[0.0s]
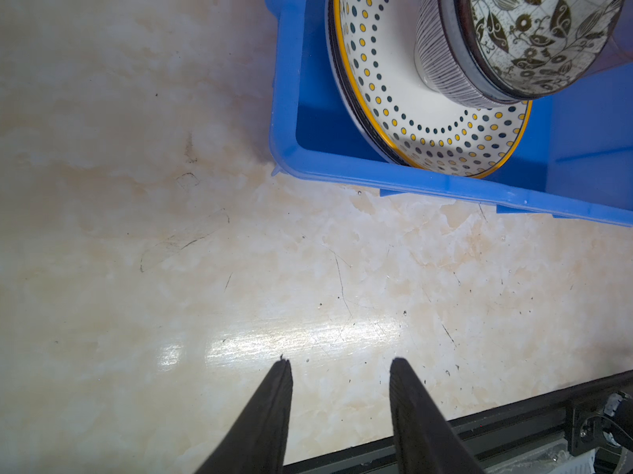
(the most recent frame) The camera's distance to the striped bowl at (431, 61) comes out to 18.4 centimeters.
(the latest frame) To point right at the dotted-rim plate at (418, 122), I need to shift 7.3 centimeters to the right and 6.0 centimeters up.
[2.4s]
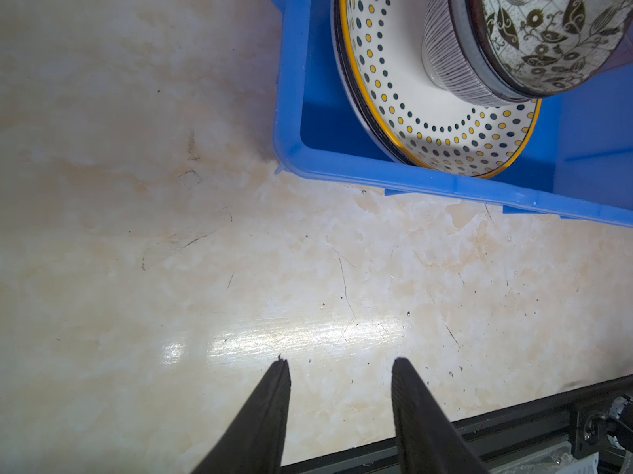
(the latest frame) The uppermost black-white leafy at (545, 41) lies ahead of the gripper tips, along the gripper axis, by 16.5 centimeters.
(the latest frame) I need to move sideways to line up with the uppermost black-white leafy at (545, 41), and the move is 15.4 centimeters to the right.
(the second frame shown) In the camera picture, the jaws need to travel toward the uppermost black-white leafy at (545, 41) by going up.
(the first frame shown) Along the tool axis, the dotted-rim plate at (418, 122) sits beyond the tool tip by 17.9 centimeters.
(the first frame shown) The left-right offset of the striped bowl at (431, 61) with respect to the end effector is 6.8 centimeters to the right.
